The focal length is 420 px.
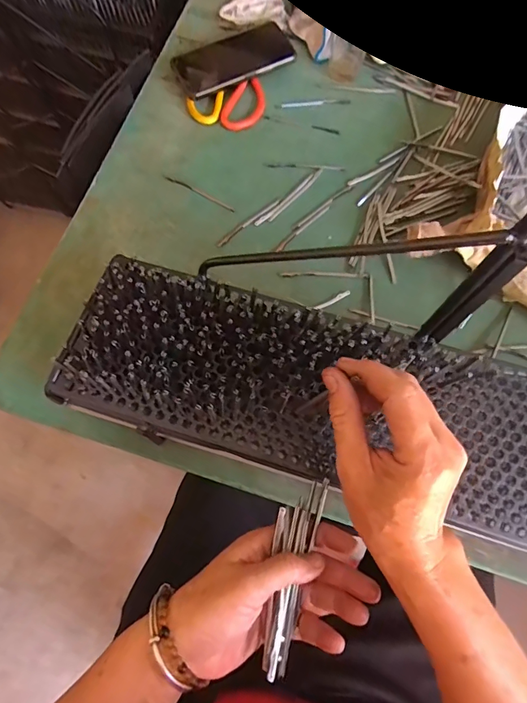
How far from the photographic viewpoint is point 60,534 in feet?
3.16

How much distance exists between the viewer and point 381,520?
23.2 centimetres

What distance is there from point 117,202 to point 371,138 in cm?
34.1

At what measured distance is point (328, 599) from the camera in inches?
11.50

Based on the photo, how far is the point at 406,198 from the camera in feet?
1.69

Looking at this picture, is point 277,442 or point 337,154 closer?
point 277,442

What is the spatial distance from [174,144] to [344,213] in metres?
0.24

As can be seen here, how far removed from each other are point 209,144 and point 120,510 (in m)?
0.83

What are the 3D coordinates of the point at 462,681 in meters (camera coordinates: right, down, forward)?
(0.109, 0.181, 0.227)

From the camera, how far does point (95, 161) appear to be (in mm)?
552

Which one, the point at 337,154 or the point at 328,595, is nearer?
the point at 328,595

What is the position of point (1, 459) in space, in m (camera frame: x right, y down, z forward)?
(-0.644, 0.265, 1.020)

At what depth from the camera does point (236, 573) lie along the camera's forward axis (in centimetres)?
27.4

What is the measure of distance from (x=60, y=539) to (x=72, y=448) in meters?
0.21

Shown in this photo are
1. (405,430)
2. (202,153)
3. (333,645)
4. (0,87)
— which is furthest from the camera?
(0,87)

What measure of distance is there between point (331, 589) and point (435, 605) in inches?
3.30

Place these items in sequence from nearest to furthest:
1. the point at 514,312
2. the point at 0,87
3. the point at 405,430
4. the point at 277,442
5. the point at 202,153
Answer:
the point at 405,430, the point at 277,442, the point at 514,312, the point at 202,153, the point at 0,87

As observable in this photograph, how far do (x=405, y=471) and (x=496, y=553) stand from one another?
26.3 cm

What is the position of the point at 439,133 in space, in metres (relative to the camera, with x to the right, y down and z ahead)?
(0.234, -0.290, 0.553)

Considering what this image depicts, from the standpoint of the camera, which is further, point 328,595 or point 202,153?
point 202,153

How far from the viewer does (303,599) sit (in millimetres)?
296

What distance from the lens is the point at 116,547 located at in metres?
0.95

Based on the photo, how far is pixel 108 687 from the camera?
0.26 metres
